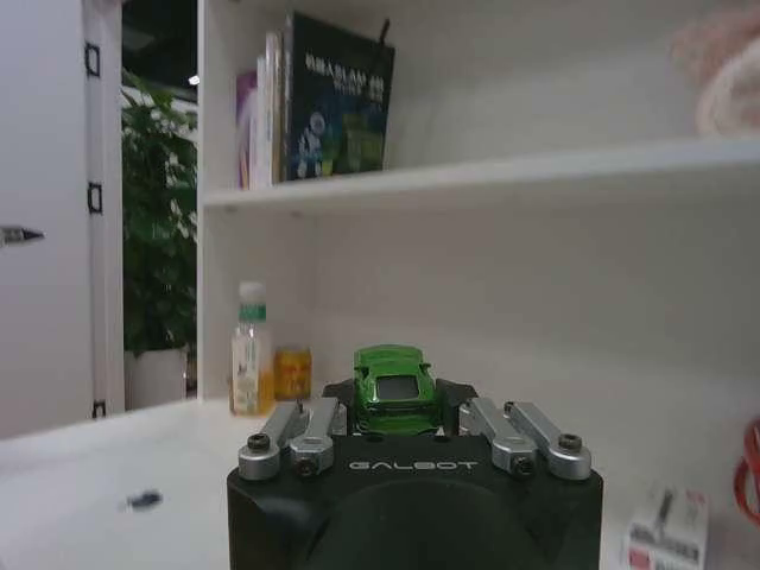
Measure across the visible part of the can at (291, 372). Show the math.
Real size ≈ 5.7 cm
Edges: (276, 372), (310, 372)
Size in the image = 310 − 276 = 34 px
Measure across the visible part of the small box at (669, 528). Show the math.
Real size ≈ 7.2 cm
Edges: (628, 528), (707, 528)
Size in the image = 707 − 628 = 79 px
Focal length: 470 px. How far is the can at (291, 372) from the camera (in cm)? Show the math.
Distance from the camera = focal length × real size ÷ size in the image = 470 × 5.7 ÷ 34 = 78.8 cm
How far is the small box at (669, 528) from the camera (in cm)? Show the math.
Distance from the camera = focal length × real size ÷ size in the image = 470 × 7.2 ÷ 79 = 42.8 cm
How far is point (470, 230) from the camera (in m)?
0.684
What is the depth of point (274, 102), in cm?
67.5
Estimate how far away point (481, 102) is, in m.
0.658
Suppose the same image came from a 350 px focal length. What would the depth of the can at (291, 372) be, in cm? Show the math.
Distance from the camera = focal length × real size ÷ size in the image = 350 × 5.7 ÷ 34 = 58.7 cm
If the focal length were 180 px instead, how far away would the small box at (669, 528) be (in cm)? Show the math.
Distance from the camera = focal length × real size ÷ size in the image = 180 × 7.2 ÷ 79 = 16.4 cm
